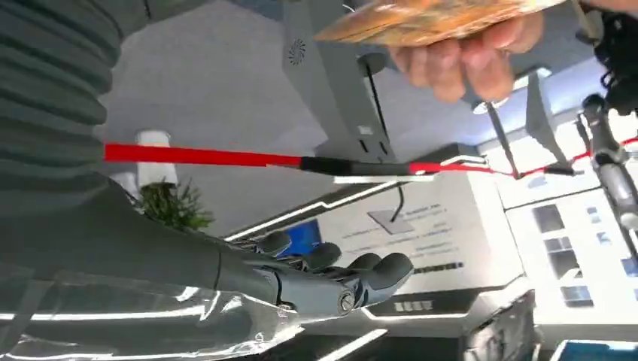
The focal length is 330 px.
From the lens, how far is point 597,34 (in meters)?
1.42

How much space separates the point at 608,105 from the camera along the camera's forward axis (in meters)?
1.38

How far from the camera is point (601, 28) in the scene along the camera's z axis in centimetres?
141.0

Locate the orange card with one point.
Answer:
[421,18]

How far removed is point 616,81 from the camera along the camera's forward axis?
1.36 meters

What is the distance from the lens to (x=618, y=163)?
4.683 feet
